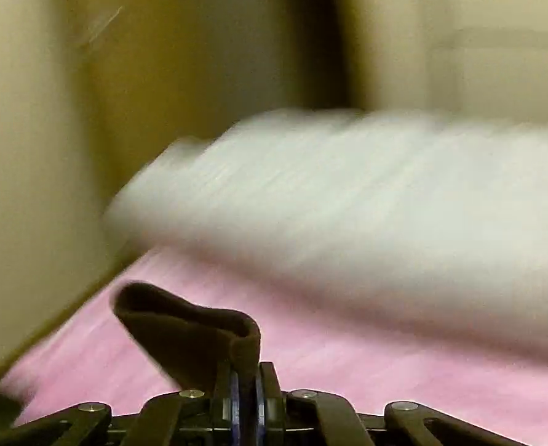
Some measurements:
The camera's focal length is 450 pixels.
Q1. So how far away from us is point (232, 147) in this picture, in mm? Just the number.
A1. 892

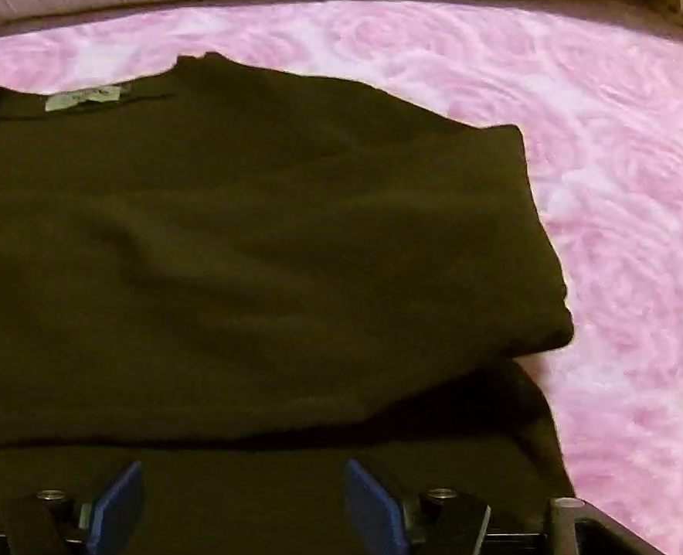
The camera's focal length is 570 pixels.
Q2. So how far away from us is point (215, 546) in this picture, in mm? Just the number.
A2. 165

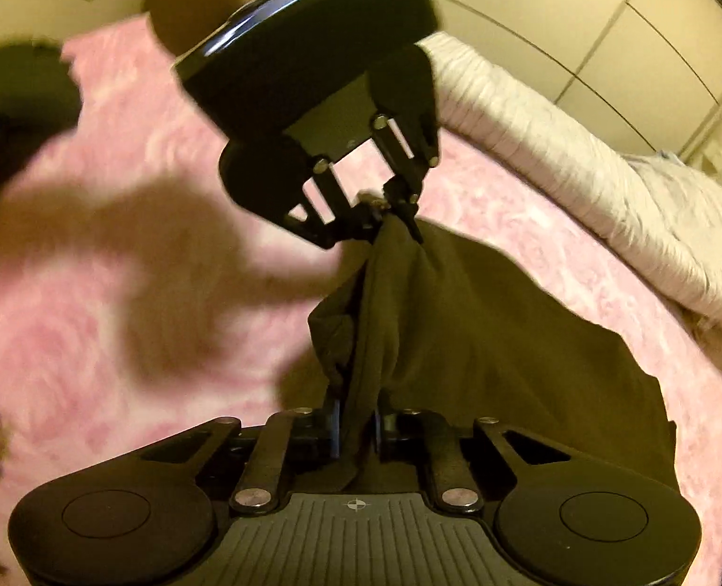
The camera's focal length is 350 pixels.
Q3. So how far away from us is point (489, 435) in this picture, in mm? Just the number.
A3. 77

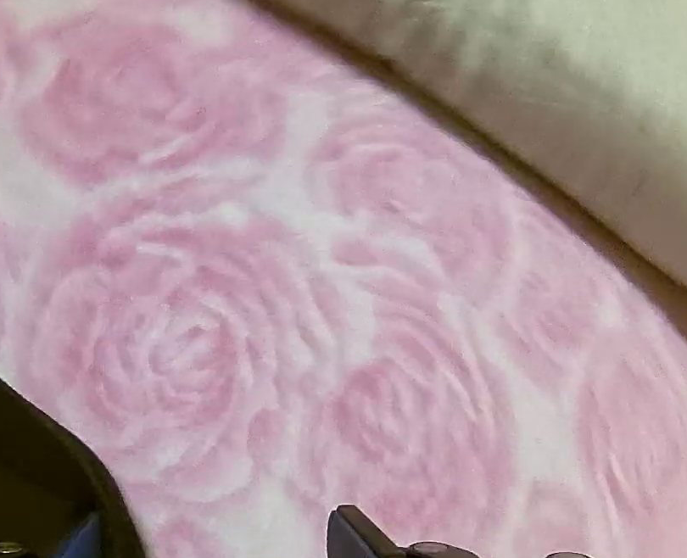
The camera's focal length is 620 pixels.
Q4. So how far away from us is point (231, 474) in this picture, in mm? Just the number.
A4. 238

